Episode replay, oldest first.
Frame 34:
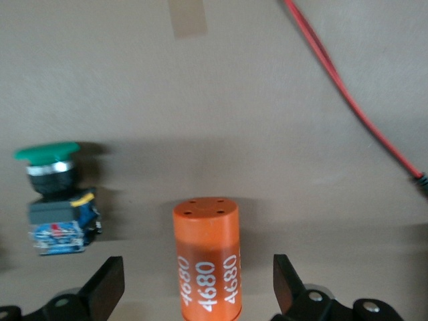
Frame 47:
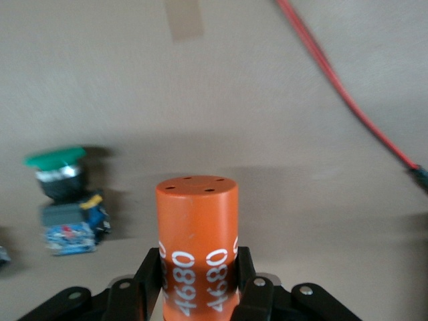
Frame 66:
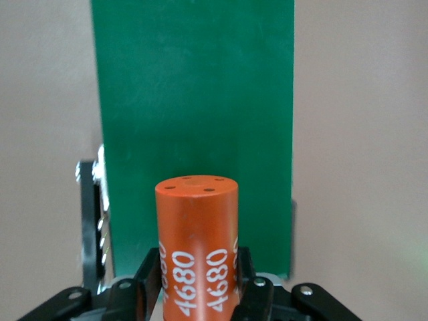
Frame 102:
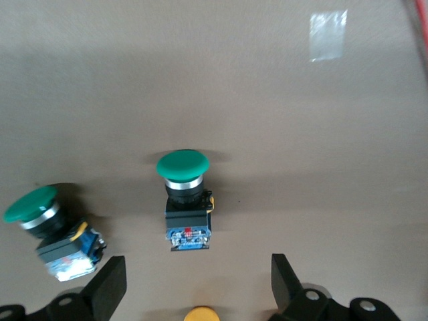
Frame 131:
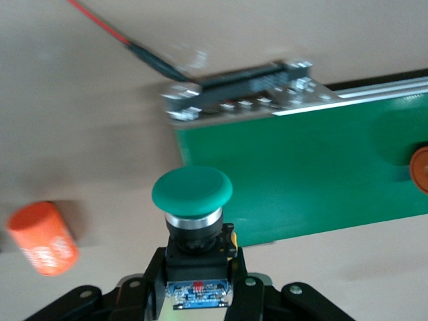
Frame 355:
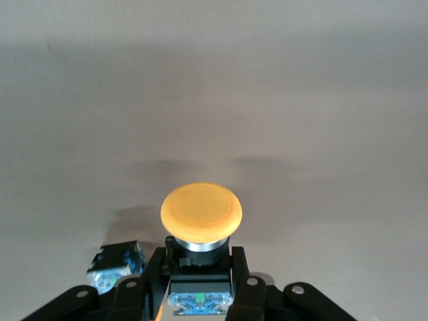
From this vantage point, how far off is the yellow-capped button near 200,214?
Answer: 121 mm
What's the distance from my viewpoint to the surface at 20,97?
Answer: 158 mm
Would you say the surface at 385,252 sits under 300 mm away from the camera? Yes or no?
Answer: yes
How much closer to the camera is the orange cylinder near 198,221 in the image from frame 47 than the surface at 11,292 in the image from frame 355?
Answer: 120 mm
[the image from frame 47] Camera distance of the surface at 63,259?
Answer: 227 mm
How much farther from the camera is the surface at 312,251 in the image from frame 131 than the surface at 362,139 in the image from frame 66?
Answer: 109 mm
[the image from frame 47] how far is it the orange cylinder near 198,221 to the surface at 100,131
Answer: 123 mm
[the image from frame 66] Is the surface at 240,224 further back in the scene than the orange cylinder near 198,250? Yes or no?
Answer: yes
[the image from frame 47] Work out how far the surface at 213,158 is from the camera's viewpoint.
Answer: 199 mm
